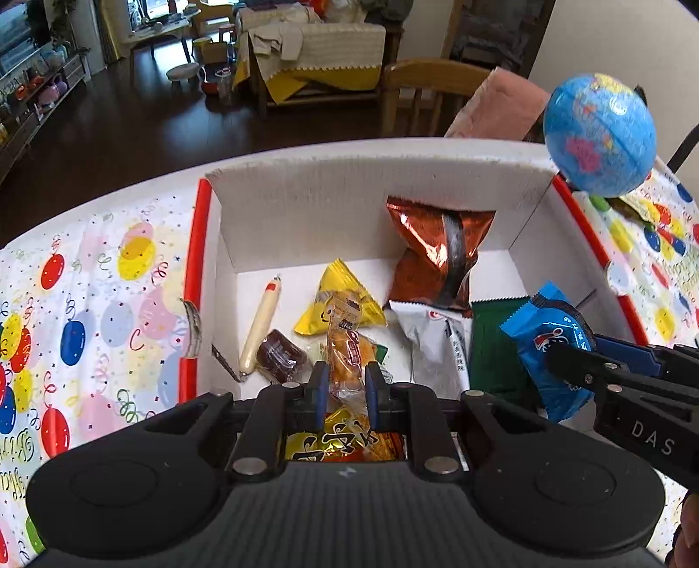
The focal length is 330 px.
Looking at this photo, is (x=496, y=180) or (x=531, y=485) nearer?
(x=531, y=485)

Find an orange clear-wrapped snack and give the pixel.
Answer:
[350, 354]

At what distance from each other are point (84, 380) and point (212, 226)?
18.9 centimetres

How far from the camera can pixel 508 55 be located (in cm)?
218.4

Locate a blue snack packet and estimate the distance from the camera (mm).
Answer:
(551, 345), 156 mm

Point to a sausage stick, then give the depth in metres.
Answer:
(262, 323), 0.249 metres

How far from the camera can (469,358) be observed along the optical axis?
0.247 meters

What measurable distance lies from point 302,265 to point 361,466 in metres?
0.236

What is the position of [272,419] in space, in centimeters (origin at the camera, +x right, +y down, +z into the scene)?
(-1.9, 3.3, 7.9)

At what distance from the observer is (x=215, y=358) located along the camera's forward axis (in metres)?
0.171

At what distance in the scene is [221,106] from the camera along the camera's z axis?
1.857 m

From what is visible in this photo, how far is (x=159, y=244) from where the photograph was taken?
289 mm

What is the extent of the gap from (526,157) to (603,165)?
22.7 cm

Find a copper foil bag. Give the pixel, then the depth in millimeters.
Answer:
[437,254], 230 millimeters

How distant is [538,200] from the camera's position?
0.254 meters

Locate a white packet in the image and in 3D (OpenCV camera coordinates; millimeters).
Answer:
[437,345], at (62, 37, 213)

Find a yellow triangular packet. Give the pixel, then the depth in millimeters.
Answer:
[315,316], 242 millimeters

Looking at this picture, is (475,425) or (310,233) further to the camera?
(310,233)

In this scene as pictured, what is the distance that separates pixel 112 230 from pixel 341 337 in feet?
1.002

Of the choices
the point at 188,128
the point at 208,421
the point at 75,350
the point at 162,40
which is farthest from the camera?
the point at 162,40

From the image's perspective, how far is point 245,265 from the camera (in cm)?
27.0

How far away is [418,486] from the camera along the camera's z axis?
0.175ft

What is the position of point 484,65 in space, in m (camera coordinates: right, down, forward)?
(1.405, -2.276, 2.513)
